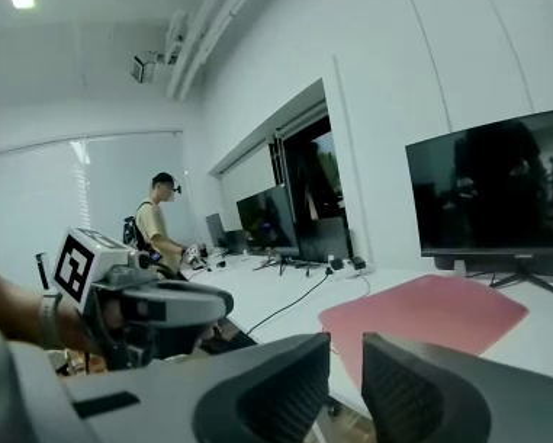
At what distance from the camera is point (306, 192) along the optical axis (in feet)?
5.90

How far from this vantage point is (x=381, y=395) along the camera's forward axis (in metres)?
0.08

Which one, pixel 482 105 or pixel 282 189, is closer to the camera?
pixel 482 105

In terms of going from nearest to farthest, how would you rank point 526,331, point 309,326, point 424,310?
1. point 526,331
2. point 424,310
3. point 309,326

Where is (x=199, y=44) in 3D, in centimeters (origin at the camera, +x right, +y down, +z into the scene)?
(-86.0, -170.1, 188.4)

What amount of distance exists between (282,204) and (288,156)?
2.649 ft

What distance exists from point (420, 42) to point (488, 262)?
89.9 centimetres

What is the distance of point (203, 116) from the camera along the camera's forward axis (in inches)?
110.81

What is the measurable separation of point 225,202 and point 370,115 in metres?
2.30

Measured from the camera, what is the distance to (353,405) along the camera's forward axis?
289mm

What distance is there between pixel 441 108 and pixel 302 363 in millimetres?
930

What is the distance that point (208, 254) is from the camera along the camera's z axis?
269.1 cm

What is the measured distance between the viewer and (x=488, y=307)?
1.133 ft

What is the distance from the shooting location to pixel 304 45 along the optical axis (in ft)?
3.81

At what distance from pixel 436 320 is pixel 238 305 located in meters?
0.74

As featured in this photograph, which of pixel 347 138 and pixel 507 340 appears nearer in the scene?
pixel 507 340

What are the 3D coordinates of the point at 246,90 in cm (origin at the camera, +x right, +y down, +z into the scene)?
(-31.0, -111.2, 179.8)

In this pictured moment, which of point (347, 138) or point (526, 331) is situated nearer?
point (526, 331)

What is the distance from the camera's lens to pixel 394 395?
2.89 inches

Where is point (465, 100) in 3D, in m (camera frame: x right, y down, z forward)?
(0.634, -0.453, 0.530)

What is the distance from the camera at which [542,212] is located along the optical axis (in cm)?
27.0

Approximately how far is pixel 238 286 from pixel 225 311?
0.99 meters

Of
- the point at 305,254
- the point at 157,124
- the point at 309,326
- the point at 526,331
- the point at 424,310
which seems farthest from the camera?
the point at 157,124
